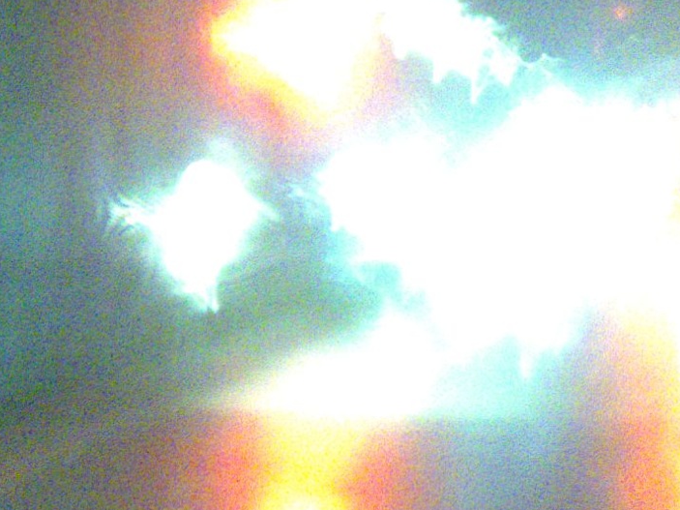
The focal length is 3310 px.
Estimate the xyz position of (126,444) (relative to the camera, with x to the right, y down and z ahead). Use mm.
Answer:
(-1325, 1166, 20549)

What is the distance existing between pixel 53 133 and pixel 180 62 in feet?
20.4

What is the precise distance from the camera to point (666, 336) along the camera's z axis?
76.5 feet

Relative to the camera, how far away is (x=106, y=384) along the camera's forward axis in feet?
84.2

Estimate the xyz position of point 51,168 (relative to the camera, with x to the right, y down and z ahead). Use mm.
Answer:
(-2421, -717, 27815)

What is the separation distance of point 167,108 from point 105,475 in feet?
45.4

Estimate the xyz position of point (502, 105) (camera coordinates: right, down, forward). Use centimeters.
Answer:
(368, -337, 7503)

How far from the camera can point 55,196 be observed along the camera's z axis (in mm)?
27807

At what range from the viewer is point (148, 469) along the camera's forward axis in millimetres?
19283

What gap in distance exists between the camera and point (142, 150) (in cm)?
3129

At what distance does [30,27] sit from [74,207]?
5.08 ft

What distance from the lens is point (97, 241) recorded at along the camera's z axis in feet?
93.7

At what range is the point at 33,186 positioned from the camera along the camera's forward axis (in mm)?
27763

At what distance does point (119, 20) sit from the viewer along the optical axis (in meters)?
29.9

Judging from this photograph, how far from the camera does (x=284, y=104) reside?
41.8m
